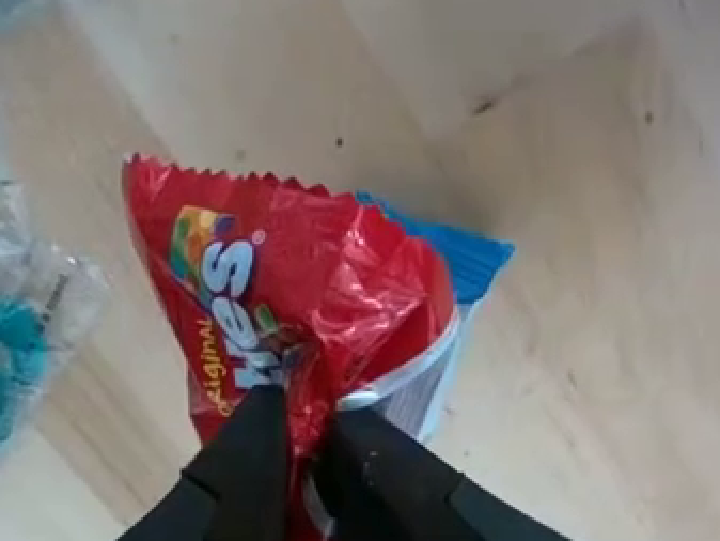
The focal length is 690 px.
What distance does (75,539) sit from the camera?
0.176 meters

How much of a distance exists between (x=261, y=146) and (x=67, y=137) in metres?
0.042

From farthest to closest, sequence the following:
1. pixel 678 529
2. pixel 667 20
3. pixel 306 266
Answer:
pixel 678 529 > pixel 667 20 > pixel 306 266

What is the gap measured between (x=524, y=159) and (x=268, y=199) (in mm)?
58

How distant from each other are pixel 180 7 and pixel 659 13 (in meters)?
0.088

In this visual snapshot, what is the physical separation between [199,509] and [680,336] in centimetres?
12.1

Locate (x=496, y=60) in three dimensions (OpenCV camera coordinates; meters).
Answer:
(0.025, -0.039, 0.138)

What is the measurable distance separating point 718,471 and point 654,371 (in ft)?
0.097

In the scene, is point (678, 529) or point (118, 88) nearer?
point (118, 88)

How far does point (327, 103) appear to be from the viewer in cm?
14.1

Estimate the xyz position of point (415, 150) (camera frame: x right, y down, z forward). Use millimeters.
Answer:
(10, -24, 144)

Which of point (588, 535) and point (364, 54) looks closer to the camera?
point (364, 54)

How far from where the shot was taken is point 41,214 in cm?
14.8

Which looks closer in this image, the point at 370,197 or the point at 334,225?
the point at 334,225

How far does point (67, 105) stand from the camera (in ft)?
0.463

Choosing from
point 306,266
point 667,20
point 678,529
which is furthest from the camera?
point 678,529

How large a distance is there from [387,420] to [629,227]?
7.8 cm

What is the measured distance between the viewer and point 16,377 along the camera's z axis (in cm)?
15.7

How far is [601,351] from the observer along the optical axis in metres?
0.156

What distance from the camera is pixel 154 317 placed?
15.5 cm

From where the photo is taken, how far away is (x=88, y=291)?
0.505ft

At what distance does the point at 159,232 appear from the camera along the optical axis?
0.116 meters

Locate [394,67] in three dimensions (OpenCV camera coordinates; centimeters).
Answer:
(0.6, -3.9, 13.9)
